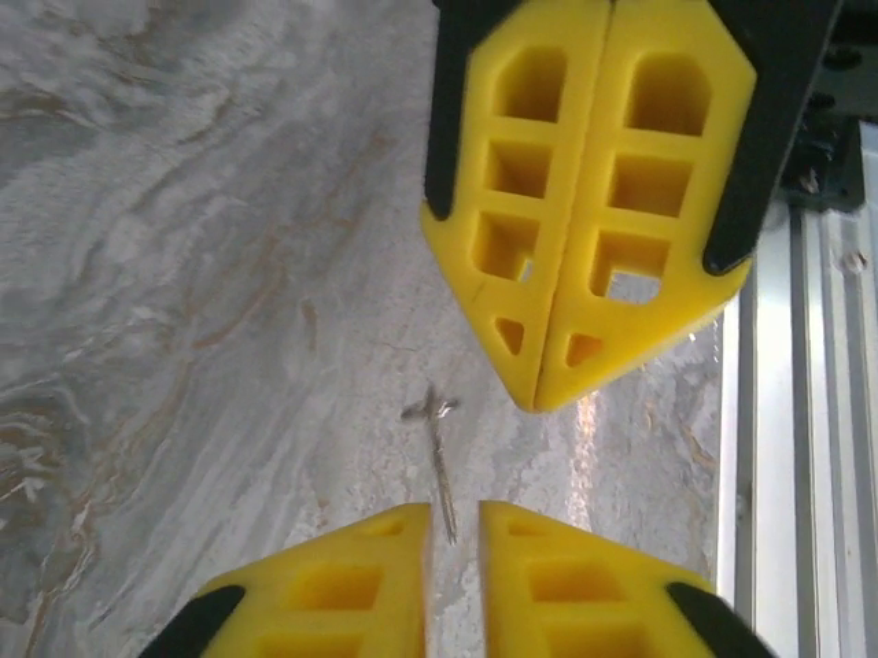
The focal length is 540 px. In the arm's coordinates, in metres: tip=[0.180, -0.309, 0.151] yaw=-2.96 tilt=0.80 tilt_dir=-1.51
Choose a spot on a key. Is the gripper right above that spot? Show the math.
Key: at (439, 442)
Going straight down, the gripper lands at: (413, 528)
Gap right in the picture: about 0.012 m
Gap up in the picture: about 0.035 m
Picture right, in the arm's axes = (cos(yaw), sin(yaw)) = (cos(-2.96), sin(-2.96)) = (-0.984, -0.181)
Picture up, in the arm's axes = (-sin(yaw), cos(yaw)) = (0.181, -0.984)
Move = gap right * picture right + gap up * picture up = 0.012 * (-0.984, -0.181) + 0.035 * (0.181, -0.984) = (-0.005, -0.037) m
New position = tip + move = (0.180, -0.309) + (-0.005, -0.037) = (0.175, -0.346) m
Length of the move = sqrt((-0.005)^2 + (-0.037)^2) = 0.037 m
Lined up (within 0.02 m)? 0.037 >= 0.02, so no
